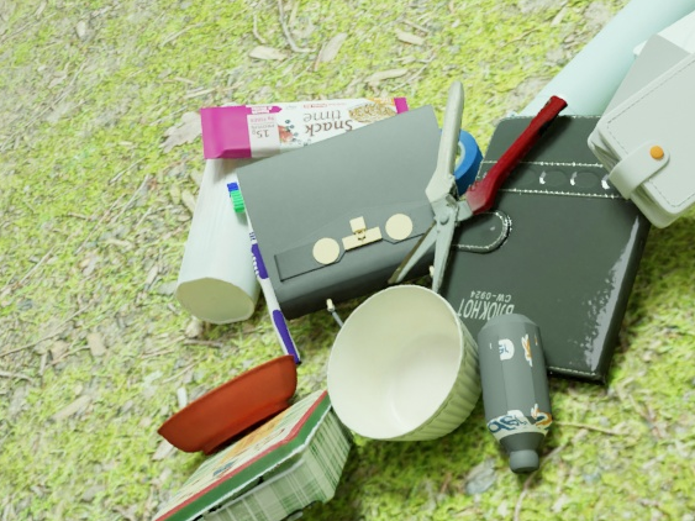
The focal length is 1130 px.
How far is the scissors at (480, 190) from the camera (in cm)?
90.0
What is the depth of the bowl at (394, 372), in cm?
82.9
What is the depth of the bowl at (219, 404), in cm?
88.8
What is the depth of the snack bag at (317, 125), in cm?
105.5
